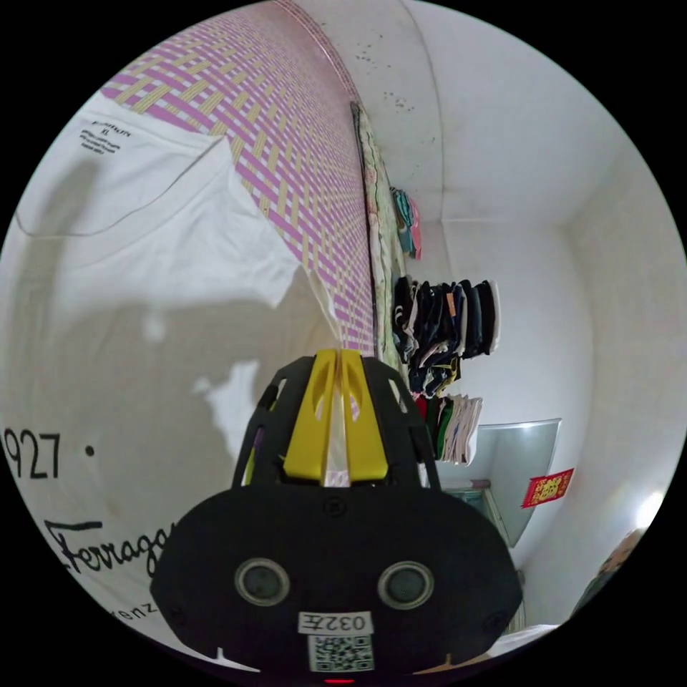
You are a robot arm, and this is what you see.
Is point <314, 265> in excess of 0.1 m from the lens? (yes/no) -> Yes.
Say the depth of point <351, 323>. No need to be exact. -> The z-distance from the camera to point <351, 323> is 0.52 m.
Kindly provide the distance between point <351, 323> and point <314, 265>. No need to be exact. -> From point <351, 323> to point <314, 265> it is 0.21 m.
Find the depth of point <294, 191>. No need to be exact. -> Measured from the camera, point <294, 191> is 0.27 m away.
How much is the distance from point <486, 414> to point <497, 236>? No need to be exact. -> Going straight from point <486, 414> to point <497, 236> covers 2.28 m.
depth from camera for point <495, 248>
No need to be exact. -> The estimated depth of point <495, 248> from the camera is 1.95 m.
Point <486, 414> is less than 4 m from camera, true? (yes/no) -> Yes.
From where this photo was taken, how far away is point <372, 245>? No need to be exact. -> In camera coordinates, point <372, 245> has a depth of 0.80 m.
